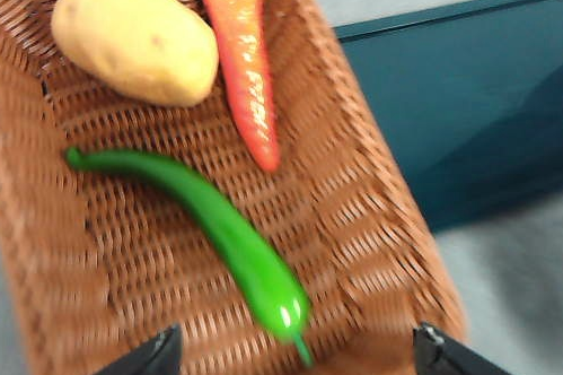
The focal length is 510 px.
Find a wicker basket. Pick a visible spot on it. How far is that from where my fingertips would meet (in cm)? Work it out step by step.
Where the fingertips would meet: at (299, 341), depth ~ 13.3 cm
Wicker basket: at (381, 250), depth ~ 28.4 cm
Forward = object depth - fingertip depth = 28.4 - 13.3 = 15.1 cm
Right of the fingertips ~ 4.6 cm
Down from the fingertips ~ -2.0 cm
Total distance = sqrt(forward**2 + right**2 + down**2) = sqrt(15.1**2 + 4.6**2 + (-2.0)**2) = 15.9 cm
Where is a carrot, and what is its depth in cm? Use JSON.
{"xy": [246, 69], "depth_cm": 30.2}
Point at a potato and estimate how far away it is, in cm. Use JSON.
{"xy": [135, 38], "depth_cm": 27.2}
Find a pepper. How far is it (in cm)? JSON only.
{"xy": [218, 233], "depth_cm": 27.9}
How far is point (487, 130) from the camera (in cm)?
37.5
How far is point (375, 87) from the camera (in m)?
0.37
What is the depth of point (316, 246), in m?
0.31
